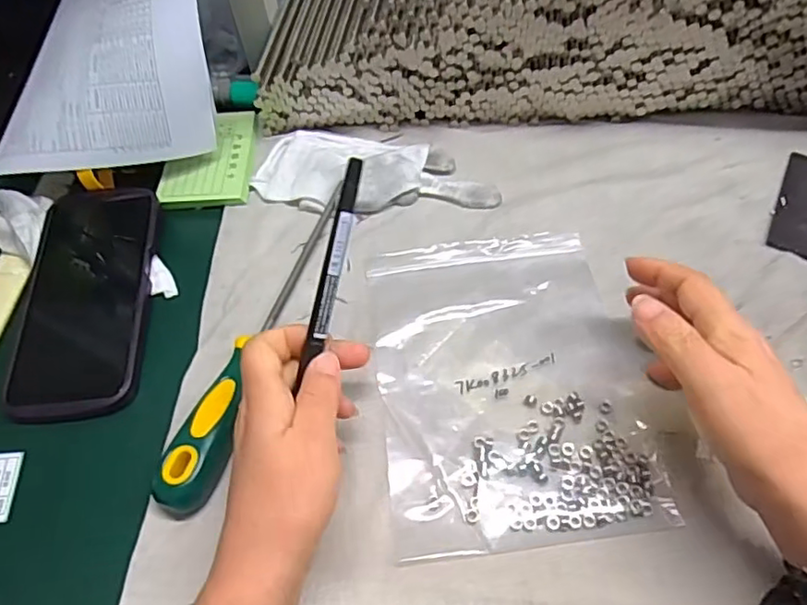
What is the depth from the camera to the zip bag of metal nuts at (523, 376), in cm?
37.0
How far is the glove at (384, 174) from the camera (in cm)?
46.0
